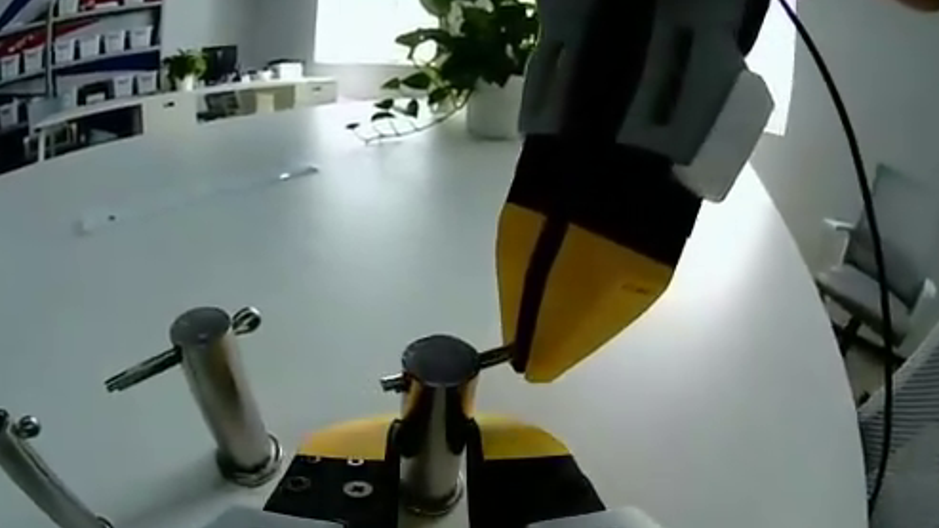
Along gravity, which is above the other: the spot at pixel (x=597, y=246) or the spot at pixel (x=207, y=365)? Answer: The spot at pixel (x=597, y=246) is higher.
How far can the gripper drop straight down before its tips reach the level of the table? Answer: The drop is 1.2 inches.
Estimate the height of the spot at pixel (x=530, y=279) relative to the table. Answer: Its height is 3.1 inches.
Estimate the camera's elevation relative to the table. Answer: It's 5.2 inches up.
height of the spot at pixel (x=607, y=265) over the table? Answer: It's 3.7 inches up.
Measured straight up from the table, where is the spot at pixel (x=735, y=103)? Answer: Its height is 5.4 inches.
